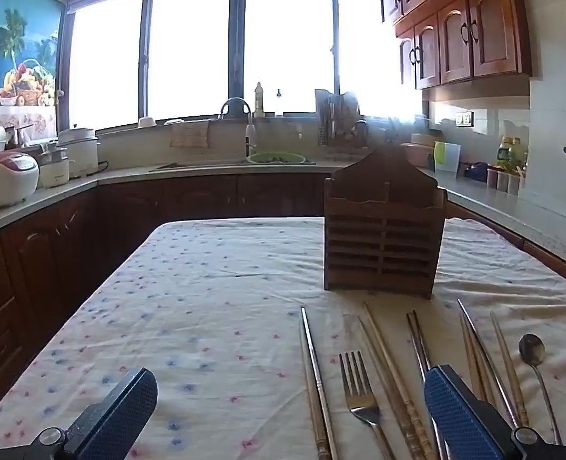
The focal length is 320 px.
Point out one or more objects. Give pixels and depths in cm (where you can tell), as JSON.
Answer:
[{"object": "metal fork", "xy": [375, 435], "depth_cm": 18.5}, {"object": "wooden utensil holder", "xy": [384, 235], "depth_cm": 37.3}, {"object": "long-handled spoon", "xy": [537, 377], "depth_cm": 21.5}, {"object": "sink", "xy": [273, 158]}, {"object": "cloth-covered table", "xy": [210, 298], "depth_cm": 37.9}]

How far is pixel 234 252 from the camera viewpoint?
0.54 m

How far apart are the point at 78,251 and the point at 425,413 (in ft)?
4.83

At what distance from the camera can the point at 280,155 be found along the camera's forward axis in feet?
5.78

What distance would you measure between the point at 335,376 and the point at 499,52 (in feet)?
4.21

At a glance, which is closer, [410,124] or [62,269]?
[62,269]

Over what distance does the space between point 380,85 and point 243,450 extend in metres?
2.31

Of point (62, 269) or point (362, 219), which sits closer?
point (362, 219)

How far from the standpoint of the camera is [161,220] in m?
1.50

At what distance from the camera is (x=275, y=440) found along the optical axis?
0.606 ft

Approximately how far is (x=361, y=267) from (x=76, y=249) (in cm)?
132.3

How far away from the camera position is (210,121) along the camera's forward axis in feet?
6.25

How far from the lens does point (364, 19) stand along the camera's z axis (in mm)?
1923

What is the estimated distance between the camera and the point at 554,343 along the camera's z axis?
259mm

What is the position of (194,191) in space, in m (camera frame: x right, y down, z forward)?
(-0.407, -0.186, 1.469)

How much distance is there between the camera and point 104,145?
6.304 ft

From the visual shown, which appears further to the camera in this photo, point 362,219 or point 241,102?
point 241,102

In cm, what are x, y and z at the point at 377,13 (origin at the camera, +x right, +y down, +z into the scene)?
(62.1, -150.7, 179.9)
